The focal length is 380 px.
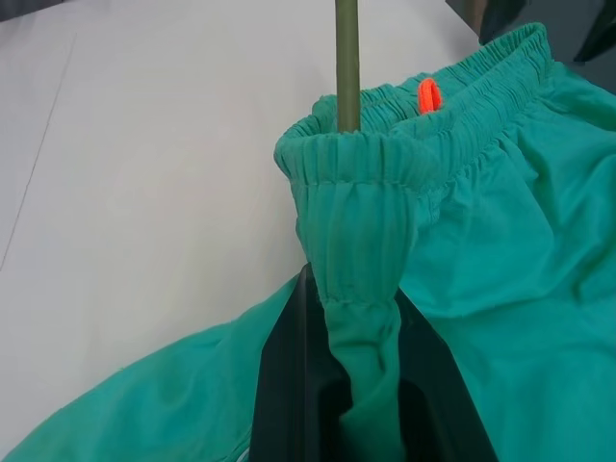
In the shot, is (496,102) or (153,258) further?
(153,258)

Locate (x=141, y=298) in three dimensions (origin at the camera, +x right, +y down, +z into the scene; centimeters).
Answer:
(-9.3, 3.7, 21.0)

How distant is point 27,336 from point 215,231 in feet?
0.395

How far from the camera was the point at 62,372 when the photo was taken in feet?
0.644

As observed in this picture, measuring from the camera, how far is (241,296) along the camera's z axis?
20.0 centimetres

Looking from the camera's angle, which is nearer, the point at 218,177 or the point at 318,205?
the point at 318,205

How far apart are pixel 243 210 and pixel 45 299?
12.9 cm

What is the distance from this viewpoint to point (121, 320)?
0.672 feet

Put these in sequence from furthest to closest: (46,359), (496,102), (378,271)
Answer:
(46,359) > (496,102) > (378,271)

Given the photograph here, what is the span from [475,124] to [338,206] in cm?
9.5

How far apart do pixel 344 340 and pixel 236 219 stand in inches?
6.93

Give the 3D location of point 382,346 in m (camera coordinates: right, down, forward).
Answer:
(0.012, 0.018, 0.059)

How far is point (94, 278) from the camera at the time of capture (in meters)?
0.224

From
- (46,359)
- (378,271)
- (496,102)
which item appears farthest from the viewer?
(46,359)

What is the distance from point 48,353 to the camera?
204 millimetres

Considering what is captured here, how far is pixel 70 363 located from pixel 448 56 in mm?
327

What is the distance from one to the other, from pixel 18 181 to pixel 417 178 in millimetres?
338

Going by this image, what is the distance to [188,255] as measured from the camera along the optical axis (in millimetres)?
220

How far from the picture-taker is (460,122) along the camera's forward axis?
0.129 meters

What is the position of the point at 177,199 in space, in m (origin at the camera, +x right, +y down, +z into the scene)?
(-0.084, -0.021, 0.244)

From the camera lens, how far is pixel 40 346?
0.679 ft

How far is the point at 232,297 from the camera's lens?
7.91 inches
